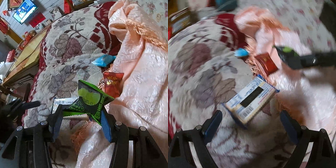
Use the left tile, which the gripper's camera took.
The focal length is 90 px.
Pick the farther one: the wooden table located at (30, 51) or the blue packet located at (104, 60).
the wooden table
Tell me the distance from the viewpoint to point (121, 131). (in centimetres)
approximately 6.2 centimetres
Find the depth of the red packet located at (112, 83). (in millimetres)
approximately 191 millimetres
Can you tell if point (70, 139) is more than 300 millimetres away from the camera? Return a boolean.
false
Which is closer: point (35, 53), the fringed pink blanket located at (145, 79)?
the fringed pink blanket located at (145, 79)
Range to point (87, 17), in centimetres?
approximately 29.6 centimetres
